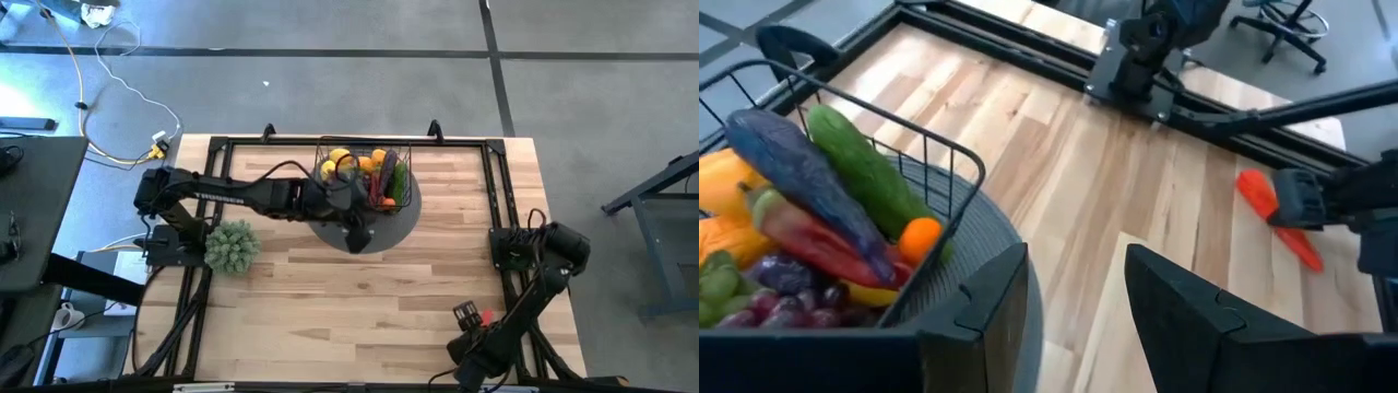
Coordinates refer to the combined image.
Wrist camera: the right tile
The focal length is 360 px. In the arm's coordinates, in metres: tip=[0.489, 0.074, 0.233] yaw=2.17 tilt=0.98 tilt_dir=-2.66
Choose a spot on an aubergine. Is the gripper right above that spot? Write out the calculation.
Aubergine: pixel (792, 169)
Where the gripper would land: (1016, 383)
Offset right in the image: about -0.175 m
Offset up in the image: about 0.112 m
Image right, in the arm's axes = (cos(yaw), sin(yaw)) = (cos(2.17), sin(2.17)) = (-0.564, 0.826)
Image up, in the arm's axes = (-sin(yaw), cos(yaw)) = (-0.826, -0.564)
Move = offset right * image right + offset up * image up = -0.175 * (-0.564, 0.826) + 0.112 * (-0.826, -0.564) = (0.006, -0.208) m
Goal = tip + move = (0.489, 0.074) + (0.006, -0.208) = (0.495, -0.134) m
Distance to move = sqrt(0.006^2 + (-0.208)^2) = 0.208 m
Lined up (within 0.02 m)? 0.208 >= 0.02, so no
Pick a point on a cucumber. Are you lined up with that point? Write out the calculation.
Cucumber: pixel (868, 174)
Where the gripper would land: (1016, 383)
Offset right in the image: about -0.134 m
Offset up in the image: about 0.133 m
Image right, in the arm's axes = (cos(yaw), sin(yaw)) = (cos(2.17), sin(2.17)) = (-0.564, 0.826)
Image up, in the arm's axes = (-sin(yaw), cos(yaw)) = (-0.826, -0.564)
Move = offset right * image right + offset up * image up = -0.134 * (-0.564, 0.826) + 0.133 * (-0.826, -0.564) = (-0.034, -0.186) m
Goal = tip + move = (0.489, 0.074) + (-0.034, -0.186) = (0.455, -0.112) m
Distance to move = sqrt((-0.034)^2 + (-0.186)^2) = 0.189 m
Lined up (within 0.02 m)? 0.189 >= 0.02, so no
